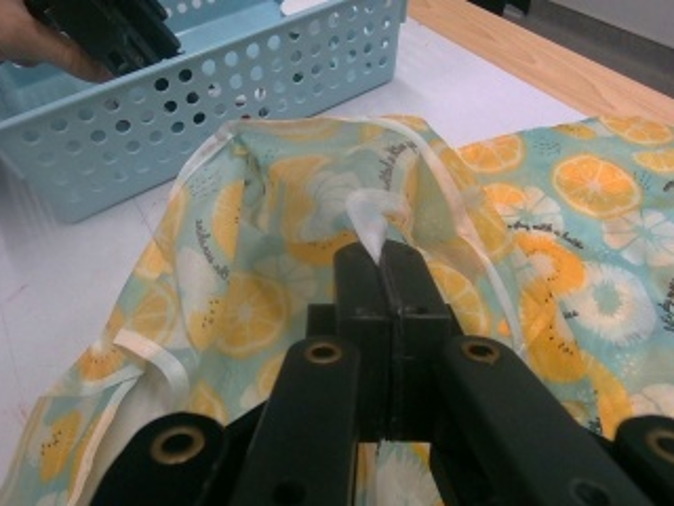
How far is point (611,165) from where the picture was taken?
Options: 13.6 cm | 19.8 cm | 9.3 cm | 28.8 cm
28.8 cm
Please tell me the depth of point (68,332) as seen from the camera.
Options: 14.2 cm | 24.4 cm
24.4 cm
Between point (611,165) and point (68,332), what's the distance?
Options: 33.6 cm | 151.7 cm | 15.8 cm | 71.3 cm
33.6 cm
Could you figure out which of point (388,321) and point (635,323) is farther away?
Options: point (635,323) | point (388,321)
point (635,323)
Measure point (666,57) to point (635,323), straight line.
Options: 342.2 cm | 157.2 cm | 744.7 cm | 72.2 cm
157.2 cm
